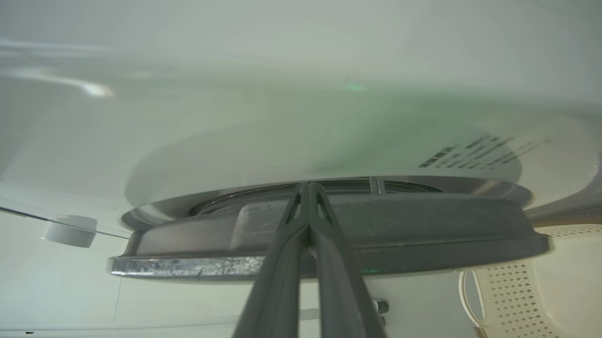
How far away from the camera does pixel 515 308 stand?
411 millimetres

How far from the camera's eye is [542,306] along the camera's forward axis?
389 mm

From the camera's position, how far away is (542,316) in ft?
1.269
